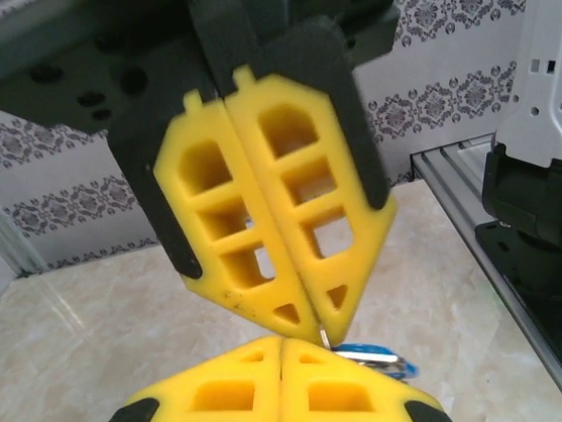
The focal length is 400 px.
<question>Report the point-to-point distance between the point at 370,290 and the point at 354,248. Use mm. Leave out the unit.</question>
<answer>364</answer>
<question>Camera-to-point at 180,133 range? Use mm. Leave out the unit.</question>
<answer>81</answer>
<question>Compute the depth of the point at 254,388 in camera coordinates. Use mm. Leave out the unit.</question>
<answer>70</answer>
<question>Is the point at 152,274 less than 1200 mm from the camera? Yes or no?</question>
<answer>yes</answer>
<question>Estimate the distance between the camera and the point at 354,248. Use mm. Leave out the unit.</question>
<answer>85</answer>
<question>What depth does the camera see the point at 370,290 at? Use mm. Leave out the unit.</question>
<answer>431</answer>
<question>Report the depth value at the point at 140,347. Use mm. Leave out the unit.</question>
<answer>461</answer>
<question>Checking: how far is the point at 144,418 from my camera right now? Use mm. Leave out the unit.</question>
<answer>59</answer>
